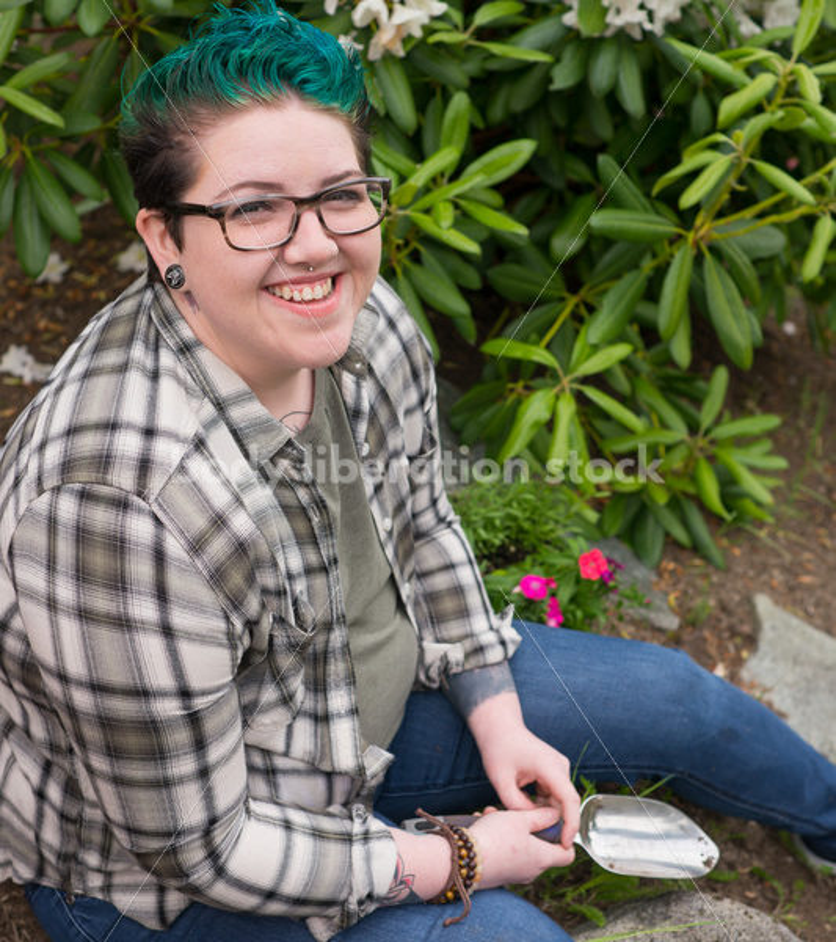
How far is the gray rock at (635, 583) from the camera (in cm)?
248.6
